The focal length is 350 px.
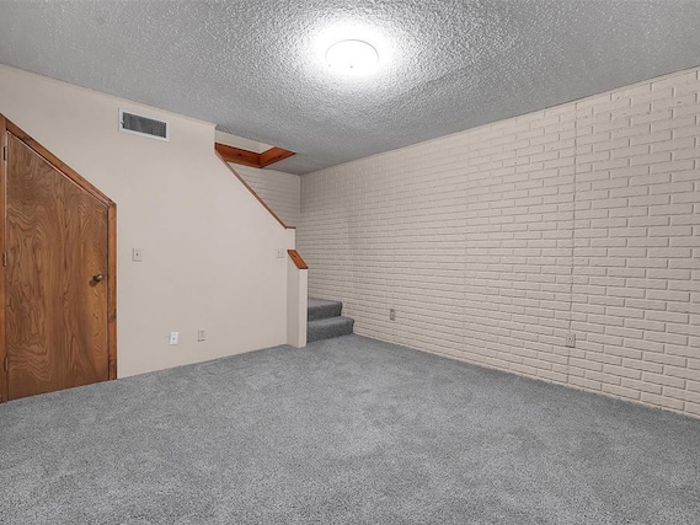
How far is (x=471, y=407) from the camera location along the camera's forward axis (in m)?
2.58

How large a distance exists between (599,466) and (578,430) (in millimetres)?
417

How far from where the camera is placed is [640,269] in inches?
107

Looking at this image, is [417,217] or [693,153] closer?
[693,153]

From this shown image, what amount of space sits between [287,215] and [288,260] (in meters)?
1.56

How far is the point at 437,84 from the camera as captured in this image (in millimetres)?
2707

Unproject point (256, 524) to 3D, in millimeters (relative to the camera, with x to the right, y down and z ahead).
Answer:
(-379, 1057, 1380)

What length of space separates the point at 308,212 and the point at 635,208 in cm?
408

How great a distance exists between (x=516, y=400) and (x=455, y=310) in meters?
1.24

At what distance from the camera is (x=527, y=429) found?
7.45 ft

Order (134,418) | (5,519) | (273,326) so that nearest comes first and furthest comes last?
1. (5,519)
2. (134,418)
3. (273,326)

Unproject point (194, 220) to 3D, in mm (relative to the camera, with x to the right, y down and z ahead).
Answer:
(-1552, -417, 3396)

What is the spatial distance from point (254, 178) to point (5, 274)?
10.6 feet

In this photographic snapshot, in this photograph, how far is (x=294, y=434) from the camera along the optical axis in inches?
82.9

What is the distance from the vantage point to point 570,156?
3053 mm

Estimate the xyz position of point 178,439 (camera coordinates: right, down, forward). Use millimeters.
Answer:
(-1013, 1047, 2008)

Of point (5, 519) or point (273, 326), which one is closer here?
point (5, 519)

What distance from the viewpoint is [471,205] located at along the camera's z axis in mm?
3721

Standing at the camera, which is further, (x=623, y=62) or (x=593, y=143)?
(x=593, y=143)

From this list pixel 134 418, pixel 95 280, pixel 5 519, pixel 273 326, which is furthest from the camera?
pixel 273 326

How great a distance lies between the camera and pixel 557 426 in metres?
2.34

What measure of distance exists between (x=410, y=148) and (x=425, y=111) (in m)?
1.03

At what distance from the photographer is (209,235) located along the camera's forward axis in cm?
351
